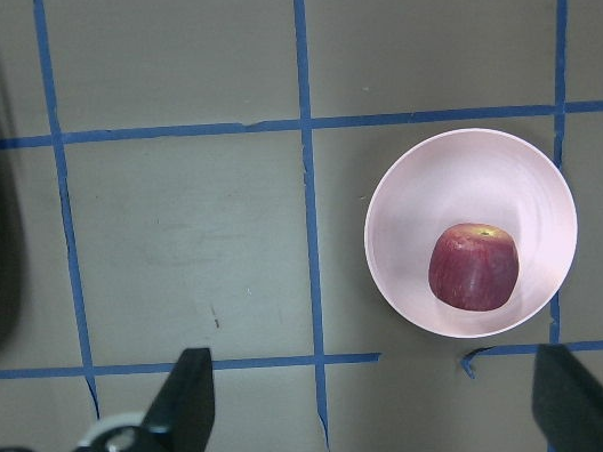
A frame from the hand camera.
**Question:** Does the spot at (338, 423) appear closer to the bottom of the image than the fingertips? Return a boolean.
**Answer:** true

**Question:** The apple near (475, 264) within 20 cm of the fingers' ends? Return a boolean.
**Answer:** false

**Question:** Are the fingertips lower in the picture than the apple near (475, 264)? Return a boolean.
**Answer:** true

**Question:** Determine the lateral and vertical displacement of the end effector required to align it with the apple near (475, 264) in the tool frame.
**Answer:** right by 10.1 cm / down by 4.8 cm

